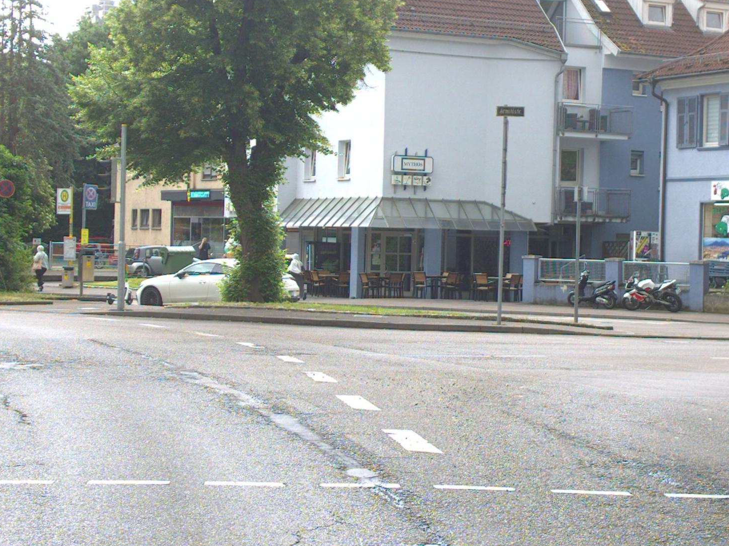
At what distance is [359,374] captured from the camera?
65.3ft

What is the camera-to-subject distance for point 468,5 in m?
58.5

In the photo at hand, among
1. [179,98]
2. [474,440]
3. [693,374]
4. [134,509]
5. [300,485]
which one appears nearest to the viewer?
[134,509]

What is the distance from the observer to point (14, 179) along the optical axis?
40.5m

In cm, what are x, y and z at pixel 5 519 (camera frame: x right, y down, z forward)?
(-191, 131, 912)

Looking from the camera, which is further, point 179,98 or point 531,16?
point 531,16

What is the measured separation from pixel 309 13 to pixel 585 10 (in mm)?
25173

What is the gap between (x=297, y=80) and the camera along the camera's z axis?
3728 cm

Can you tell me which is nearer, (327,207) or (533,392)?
(533,392)

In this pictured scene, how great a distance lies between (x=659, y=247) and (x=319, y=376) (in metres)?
35.7

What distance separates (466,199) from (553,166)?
130 inches

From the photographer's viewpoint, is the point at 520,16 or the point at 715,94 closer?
the point at 715,94

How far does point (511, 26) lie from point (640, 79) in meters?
5.66

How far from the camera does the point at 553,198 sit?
58331 millimetres

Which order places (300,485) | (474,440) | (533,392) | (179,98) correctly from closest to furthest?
(300,485)
(474,440)
(533,392)
(179,98)

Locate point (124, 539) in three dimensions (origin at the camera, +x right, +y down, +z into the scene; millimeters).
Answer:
(-1205, 1330, 8603)

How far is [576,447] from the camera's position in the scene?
13.2m

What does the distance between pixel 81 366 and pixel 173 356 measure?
6.73 feet

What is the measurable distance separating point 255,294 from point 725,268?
16103mm

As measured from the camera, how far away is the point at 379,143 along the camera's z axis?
2267 inches

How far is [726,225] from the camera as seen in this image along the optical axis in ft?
175

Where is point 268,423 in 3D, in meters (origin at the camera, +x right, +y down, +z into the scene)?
(-0.79, 1.23, 14.05)

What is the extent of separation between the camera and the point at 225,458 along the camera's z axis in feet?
38.7
